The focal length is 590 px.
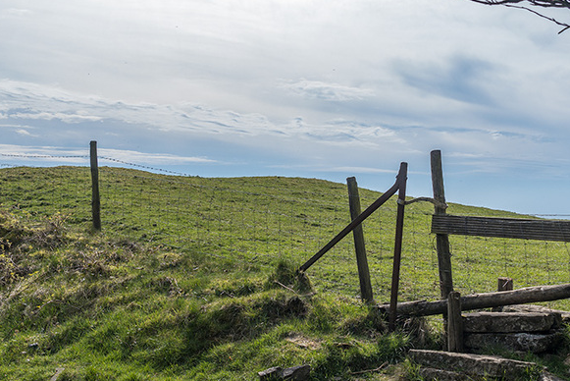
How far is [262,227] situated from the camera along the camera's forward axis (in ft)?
62.1

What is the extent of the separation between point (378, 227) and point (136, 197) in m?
9.59

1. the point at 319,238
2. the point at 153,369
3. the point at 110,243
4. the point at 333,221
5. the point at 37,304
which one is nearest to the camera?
the point at 153,369

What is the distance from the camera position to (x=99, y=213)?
17.1m

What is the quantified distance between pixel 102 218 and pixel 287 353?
1176 centimetres

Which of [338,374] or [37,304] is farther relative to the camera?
[37,304]

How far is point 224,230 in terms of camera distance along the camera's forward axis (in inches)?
711

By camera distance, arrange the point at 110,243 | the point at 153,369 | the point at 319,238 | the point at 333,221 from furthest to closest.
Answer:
the point at 333,221, the point at 319,238, the point at 110,243, the point at 153,369

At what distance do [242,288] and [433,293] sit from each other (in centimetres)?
374

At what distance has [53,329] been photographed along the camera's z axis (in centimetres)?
1105

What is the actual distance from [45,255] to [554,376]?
11395 millimetres

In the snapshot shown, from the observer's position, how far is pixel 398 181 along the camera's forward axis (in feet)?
30.0

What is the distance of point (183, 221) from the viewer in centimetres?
1896

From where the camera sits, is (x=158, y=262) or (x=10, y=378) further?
(x=158, y=262)

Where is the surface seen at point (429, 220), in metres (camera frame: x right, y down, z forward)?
(6.46, 1.34, 25.77)

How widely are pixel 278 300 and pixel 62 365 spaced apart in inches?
141

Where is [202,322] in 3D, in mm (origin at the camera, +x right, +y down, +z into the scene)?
(-1342, 2177, 9748)

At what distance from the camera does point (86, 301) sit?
457 inches

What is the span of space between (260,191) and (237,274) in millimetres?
18835

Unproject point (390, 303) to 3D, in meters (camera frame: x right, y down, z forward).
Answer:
(1.63, 1.75, 8.88)

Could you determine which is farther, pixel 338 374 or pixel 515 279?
pixel 515 279

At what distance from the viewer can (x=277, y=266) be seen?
10.7 metres

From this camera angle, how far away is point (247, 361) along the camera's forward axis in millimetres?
8656
